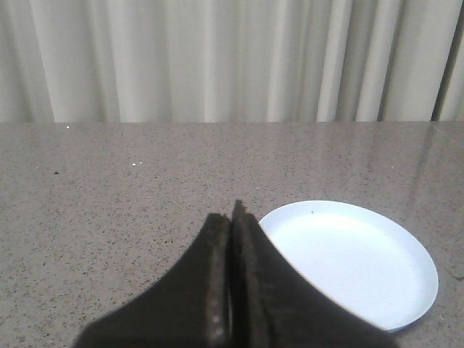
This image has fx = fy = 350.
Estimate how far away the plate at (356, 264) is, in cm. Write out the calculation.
Physical size: about 18.4 cm
Edges: (282, 207), (431, 306)
Apparent size = sqrt((431 - 282)^2 + (306 - 207)^2) = 179 px
Depth = focal length * physical size / apparent size = 350 * 18.4 / 179 = 36.0 cm
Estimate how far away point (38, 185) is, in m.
0.523
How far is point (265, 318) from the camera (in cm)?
6.5
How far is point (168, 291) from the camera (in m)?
0.071
